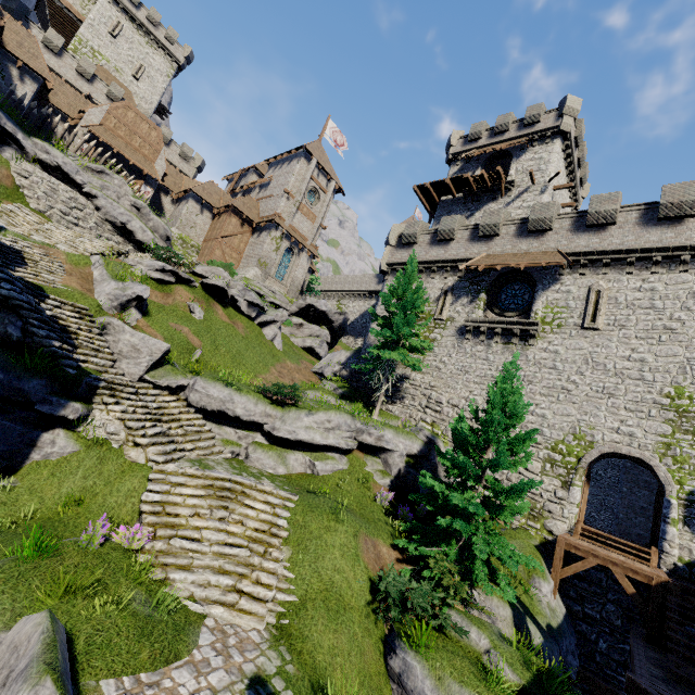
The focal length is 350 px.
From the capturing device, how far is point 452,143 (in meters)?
35.4

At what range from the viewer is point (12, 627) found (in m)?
5.23

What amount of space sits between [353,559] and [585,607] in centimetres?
1106

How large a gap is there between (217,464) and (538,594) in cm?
1219

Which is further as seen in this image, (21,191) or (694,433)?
(21,191)

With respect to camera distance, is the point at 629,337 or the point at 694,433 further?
the point at 629,337

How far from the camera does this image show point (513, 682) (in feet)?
25.0

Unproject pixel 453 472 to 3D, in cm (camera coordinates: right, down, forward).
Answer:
(358, 424, 1176)

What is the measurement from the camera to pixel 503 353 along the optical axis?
20.1 metres

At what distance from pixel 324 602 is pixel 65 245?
1874cm

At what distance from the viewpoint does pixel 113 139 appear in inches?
1128

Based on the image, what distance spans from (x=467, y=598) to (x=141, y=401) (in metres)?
11.8

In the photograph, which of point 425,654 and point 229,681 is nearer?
point 229,681

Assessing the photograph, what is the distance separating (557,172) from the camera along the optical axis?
2725cm

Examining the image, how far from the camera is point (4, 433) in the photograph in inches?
348

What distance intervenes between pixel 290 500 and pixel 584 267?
19255 millimetres

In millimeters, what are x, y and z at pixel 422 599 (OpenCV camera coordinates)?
(1844, 6170, 8492)

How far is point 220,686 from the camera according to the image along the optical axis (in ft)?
18.7

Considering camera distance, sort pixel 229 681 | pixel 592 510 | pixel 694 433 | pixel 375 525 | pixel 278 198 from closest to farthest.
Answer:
1. pixel 229 681
2. pixel 375 525
3. pixel 694 433
4. pixel 592 510
5. pixel 278 198

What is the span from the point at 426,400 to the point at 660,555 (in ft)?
38.5

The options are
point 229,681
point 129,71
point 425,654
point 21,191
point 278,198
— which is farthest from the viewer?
point 129,71

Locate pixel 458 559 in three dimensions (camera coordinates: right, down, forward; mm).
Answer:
(3231, 6162, 10086)

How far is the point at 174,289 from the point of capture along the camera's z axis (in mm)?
19672
